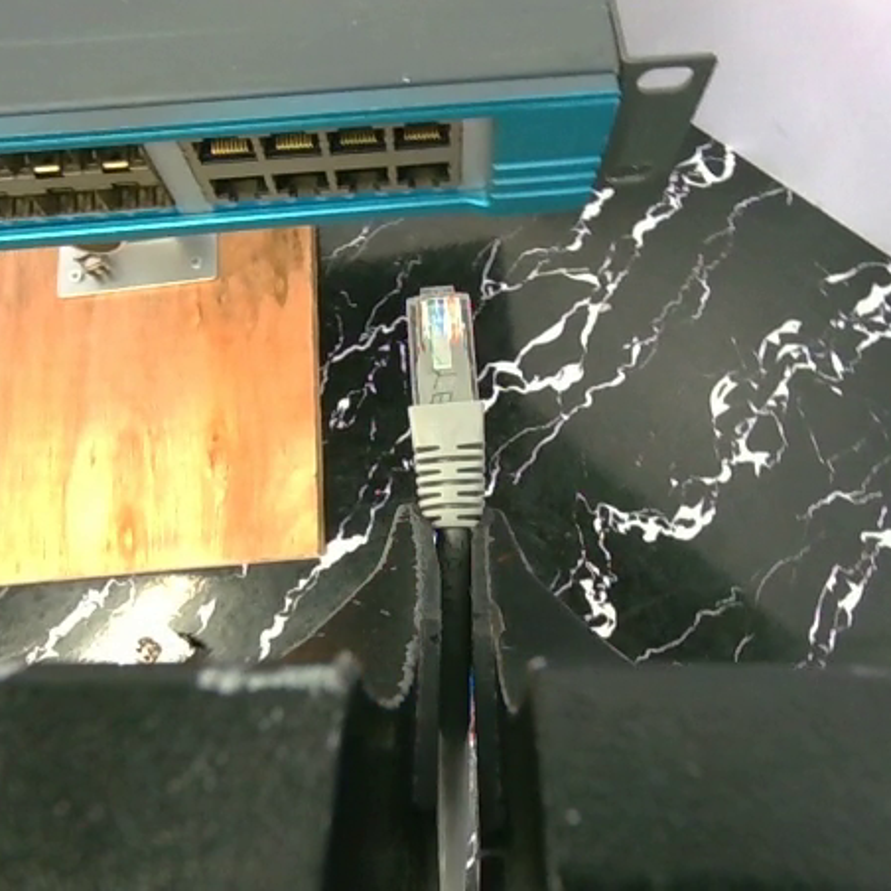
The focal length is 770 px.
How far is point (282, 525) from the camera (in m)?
0.426
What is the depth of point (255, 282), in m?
0.466
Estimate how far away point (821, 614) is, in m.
0.405
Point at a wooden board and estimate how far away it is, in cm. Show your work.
Position in the image: (133, 432)
Opposite edges: (113, 296), (135, 571)
Apparent size = √((135 − 113)² + (571 − 296)²) = 276 px
Actual size ≈ 16.8 cm
Depth = focal length × actual size / apparent size = 770 × 16.8 / 276 = 46.9 cm
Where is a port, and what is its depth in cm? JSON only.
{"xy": [422, 133], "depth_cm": 16.9}
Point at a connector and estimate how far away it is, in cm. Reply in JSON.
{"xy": [448, 418], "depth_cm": 13.3}
